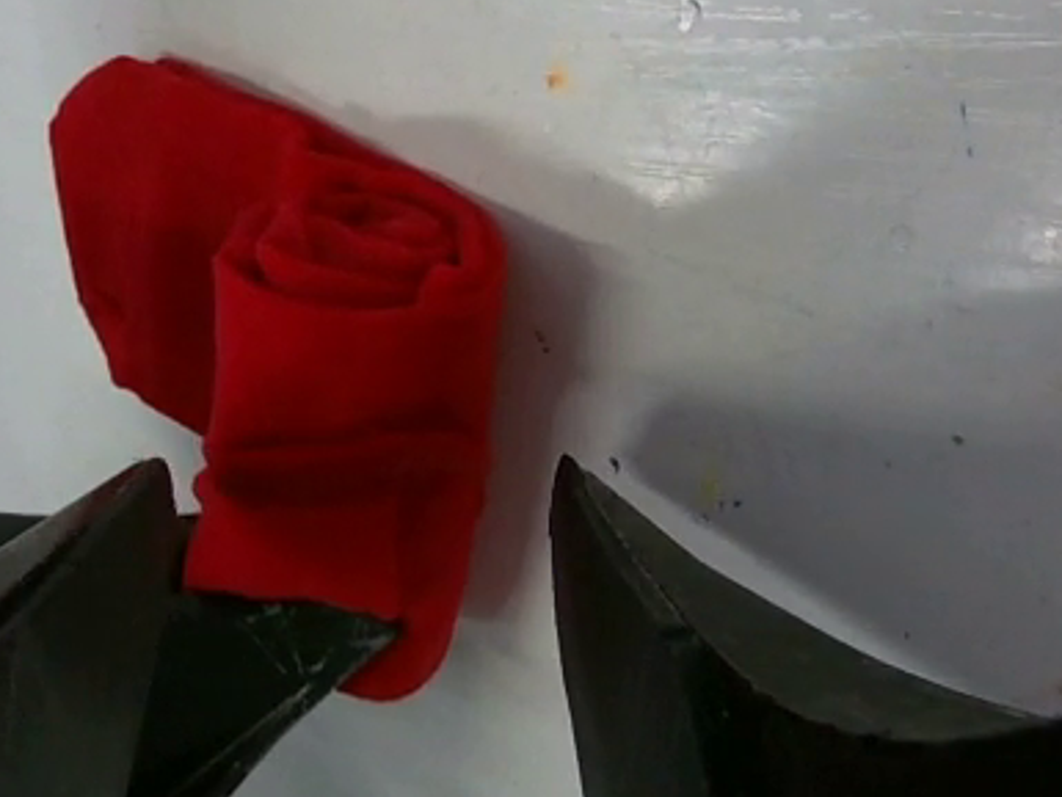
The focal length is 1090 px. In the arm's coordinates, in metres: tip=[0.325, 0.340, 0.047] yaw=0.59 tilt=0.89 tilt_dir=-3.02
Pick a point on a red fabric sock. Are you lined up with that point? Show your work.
Red fabric sock: at (293, 293)
Going straight down, the gripper lands at: (411, 464)
Gap right in the image ≈ -0.014 m
Gap up in the image ≈ 0.025 m
Image right, in the arm's axes = (cos(yaw), sin(yaw)) = (cos(0.59), sin(0.59)) = (0.831, 0.556)
Image up, in the arm's axes = (-sin(yaw), cos(yaw)) = (-0.556, 0.831)
Move = gap right × image right + gap up × image up = -0.014 × (0.831, 0.556) + 0.025 × (-0.556, 0.831) = (-0.026, 0.013) m
Goal = tip + move = (0.325, 0.340) + (-0.026, 0.013) = (0.299, 0.353) m
Length of the move = √((-0.026)² + 0.013²) = 0.029 m
Lined up (within 0.02 m)? 0.029 ≥ 0.02, so no
